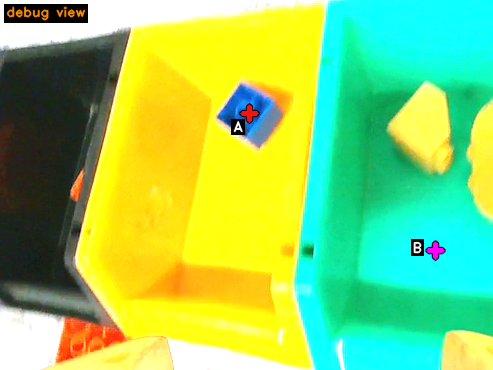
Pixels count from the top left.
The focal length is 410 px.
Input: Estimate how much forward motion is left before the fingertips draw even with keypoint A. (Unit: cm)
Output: 19.8
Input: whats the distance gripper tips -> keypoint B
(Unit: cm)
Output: 15.0
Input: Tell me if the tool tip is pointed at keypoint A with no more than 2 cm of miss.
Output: no
